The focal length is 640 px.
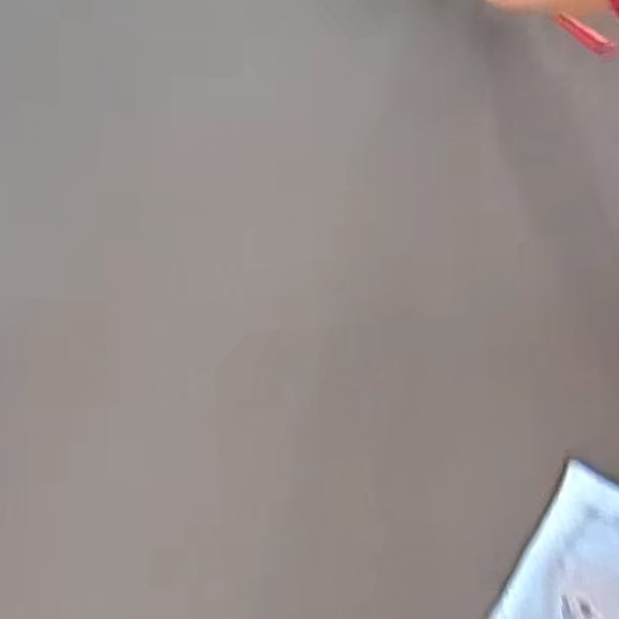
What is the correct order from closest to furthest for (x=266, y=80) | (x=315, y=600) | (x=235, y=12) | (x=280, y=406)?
(x=315, y=600), (x=280, y=406), (x=235, y=12), (x=266, y=80)

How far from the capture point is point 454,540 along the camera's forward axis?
52.1cm

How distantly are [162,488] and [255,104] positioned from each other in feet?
1.729

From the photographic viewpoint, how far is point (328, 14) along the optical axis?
762 millimetres

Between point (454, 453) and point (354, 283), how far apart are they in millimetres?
171

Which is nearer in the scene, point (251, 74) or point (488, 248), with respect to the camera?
point (488, 248)

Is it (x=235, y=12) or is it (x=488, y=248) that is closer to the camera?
(x=488, y=248)

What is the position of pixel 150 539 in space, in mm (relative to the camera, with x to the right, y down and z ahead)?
(-126, 182, 508)

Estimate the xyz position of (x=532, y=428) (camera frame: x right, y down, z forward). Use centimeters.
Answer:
(19.2, 10.3, 54.1)

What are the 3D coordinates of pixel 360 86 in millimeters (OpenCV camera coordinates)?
(67, -285, 841)

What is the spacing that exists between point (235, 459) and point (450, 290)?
23.3cm

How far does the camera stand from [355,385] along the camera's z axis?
55.9cm

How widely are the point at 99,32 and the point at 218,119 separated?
0.170 metres

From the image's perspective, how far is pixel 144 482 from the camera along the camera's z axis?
0.524m

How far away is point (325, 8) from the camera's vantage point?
756 millimetres

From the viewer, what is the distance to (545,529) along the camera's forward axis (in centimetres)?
49.9

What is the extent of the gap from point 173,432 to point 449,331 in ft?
0.821

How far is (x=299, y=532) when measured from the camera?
0.524 metres

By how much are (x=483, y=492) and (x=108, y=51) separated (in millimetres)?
644

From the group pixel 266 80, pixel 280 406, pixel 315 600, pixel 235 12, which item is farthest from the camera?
pixel 266 80

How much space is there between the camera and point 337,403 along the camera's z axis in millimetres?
557

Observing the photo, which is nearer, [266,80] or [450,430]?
[450,430]

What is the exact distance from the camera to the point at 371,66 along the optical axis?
81.9 cm
